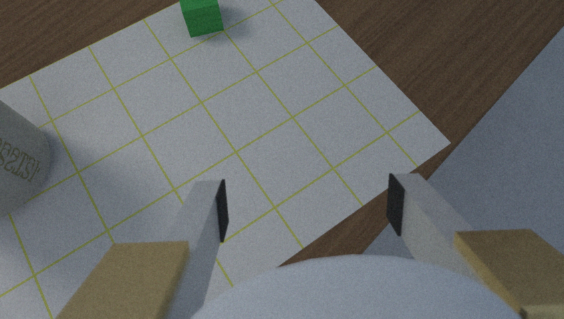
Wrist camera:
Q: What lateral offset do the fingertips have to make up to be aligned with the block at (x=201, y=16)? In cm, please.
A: left by 7.0cm
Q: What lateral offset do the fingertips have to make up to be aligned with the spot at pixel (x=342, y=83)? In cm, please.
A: right by 3.6cm
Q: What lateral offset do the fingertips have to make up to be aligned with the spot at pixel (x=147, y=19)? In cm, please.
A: left by 11.9cm
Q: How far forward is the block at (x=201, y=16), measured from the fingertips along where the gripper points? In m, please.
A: about 0.152m
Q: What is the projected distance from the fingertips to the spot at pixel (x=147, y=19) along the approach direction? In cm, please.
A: about 17.7cm
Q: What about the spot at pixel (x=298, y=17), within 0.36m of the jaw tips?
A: yes
